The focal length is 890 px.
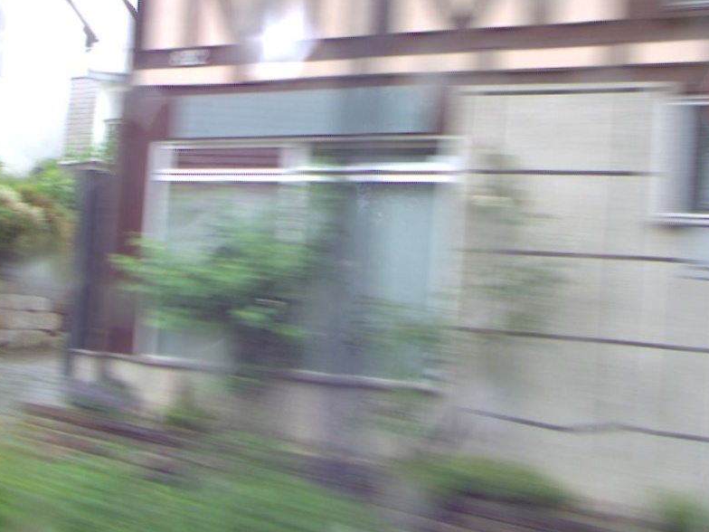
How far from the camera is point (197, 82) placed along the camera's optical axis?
7.45 m

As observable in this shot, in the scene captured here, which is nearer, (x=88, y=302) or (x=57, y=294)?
(x=88, y=302)

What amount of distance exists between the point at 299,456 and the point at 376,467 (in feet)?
1.90

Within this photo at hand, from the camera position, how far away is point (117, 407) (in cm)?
674

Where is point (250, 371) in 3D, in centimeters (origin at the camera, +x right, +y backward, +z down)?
(-80, -669, 77)

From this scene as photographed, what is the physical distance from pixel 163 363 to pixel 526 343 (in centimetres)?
296

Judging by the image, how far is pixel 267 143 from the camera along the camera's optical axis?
721 centimetres

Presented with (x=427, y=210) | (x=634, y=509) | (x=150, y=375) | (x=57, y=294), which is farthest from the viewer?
(x=57, y=294)

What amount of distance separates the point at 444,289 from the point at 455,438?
97 cm

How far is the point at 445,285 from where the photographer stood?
6595mm

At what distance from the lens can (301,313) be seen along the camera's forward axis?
7068 millimetres

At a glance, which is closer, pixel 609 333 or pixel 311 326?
pixel 609 333

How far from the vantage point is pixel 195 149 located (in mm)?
7461

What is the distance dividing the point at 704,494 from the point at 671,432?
16.7 inches

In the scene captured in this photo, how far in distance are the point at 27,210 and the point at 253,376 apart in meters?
8.91

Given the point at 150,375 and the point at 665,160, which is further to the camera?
the point at 150,375

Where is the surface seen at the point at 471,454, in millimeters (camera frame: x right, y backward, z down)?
(801, -6346, 1269)

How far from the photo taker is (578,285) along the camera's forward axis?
6290 millimetres

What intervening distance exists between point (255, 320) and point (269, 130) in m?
1.61

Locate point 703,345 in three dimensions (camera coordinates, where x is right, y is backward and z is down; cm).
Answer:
(221, -605, 50)

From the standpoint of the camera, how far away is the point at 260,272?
6.52 metres

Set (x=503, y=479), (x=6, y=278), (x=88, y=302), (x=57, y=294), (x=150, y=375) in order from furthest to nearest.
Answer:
1. (x=57, y=294)
2. (x=6, y=278)
3. (x=88, y=302)
4. (x=150, y=375)
5. (x=503, y=479)

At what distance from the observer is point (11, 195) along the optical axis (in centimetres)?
1381
